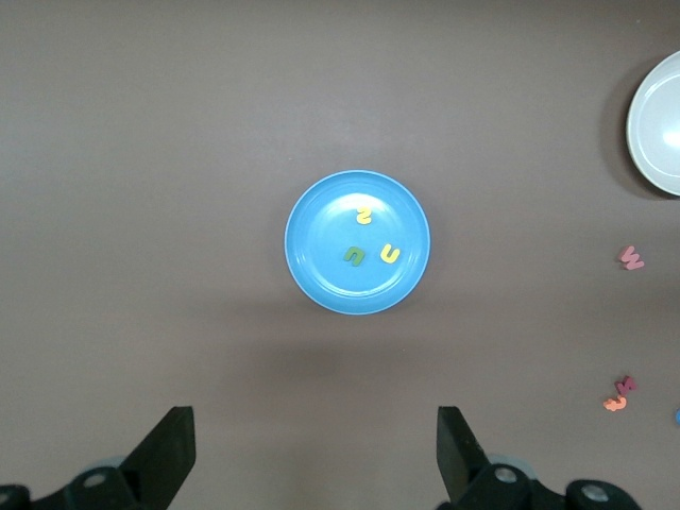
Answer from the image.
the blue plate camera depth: 57.8 cm.
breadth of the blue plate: 19.7 cm.
